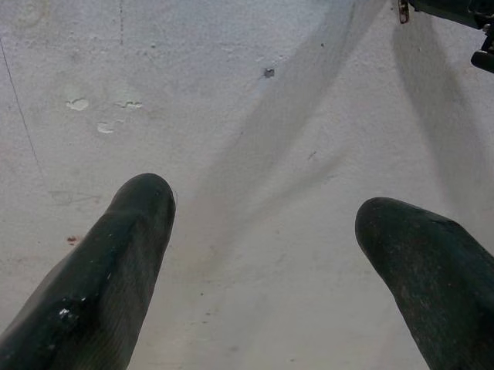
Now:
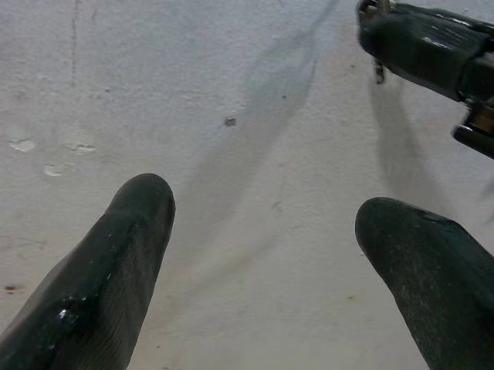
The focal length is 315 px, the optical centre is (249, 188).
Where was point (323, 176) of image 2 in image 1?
[359, 124]
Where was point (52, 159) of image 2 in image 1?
[104, 117]
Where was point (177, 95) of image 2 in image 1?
[219, 48]
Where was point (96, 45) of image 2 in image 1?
[142, 1]
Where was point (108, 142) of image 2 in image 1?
[155, 98]
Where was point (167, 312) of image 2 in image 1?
[210, 261]
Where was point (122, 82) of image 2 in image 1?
[167, 37]
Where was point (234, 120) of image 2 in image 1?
[273, 71]
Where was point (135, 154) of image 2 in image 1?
[180, 109]
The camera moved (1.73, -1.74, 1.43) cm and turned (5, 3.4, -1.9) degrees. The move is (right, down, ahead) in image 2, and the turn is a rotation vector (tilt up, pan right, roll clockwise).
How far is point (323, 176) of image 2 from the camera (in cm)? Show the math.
Same point in image 1: (359, 124)
Lens distortion: small
Without the rotation = (359, 124) rotated by (-5, -3.4, 1.9) degrees = (339, 156)
Parallax in y = 156 - 176 = -20 px
Pixels from centre = 156 - 188 = -32 px
Depth = (focal length · move down - pixels from centre · move ahead) / parallax = (315 · (-1.74) - (-32) · 1.43) / (-20) = (-548.1 - (-45.76)) / (-20) = -502.34 / (-20) = 25.1 cm
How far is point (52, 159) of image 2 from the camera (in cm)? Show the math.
Same point in image 1: (104, 117)
Lens distortion: small
Without the rotation = (104, 117) rotated by (-5, -3.4, 1.9) degrees = (85, 139)
Parallax in x = 85 - 52 = 33 px
Pixels from centre = 85 - 249 = -164 px
Depth = (focal length · move right - pixels from centre · move ahead) / parallax = (315 · 1.73 - (-164) · 1.43) / 33 = (544.95 - (-234.52)) / 33 = 779.47 / 33 = 23.6 cm
